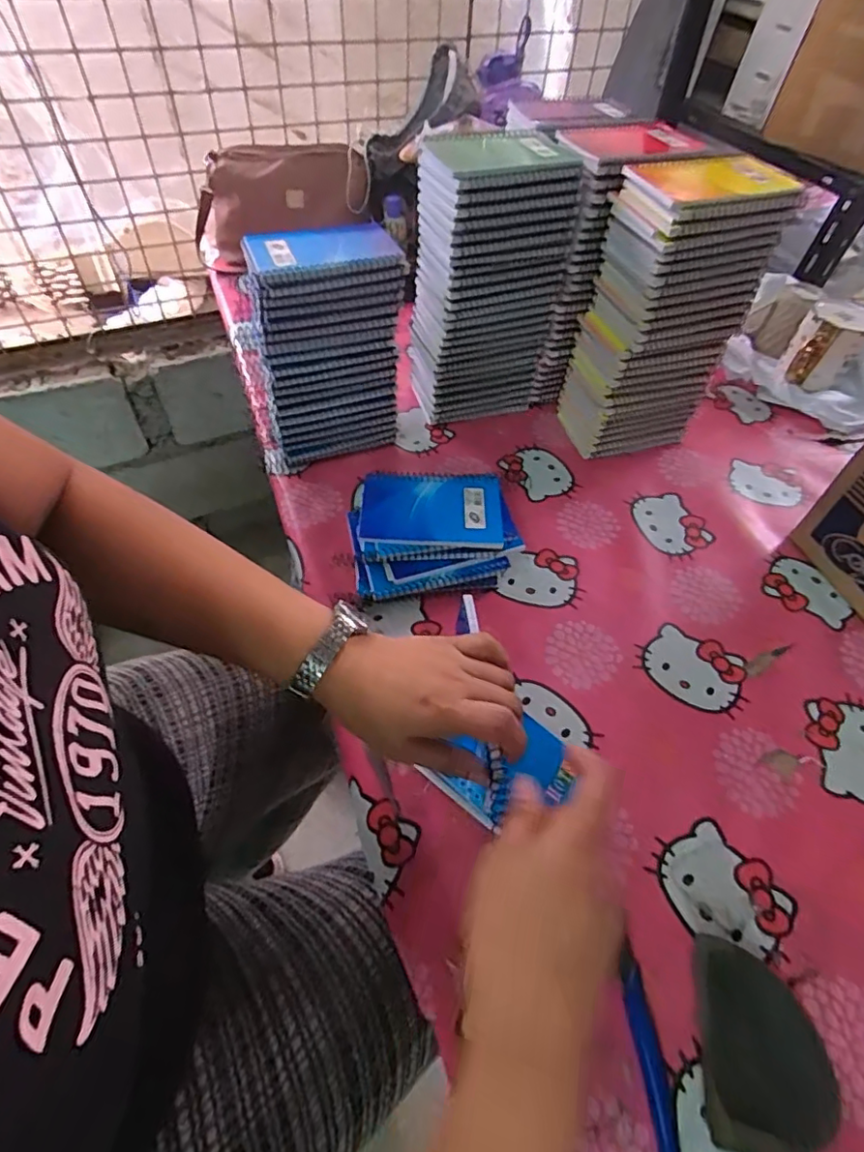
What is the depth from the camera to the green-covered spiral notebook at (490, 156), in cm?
53.3
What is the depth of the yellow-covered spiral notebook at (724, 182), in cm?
50.7
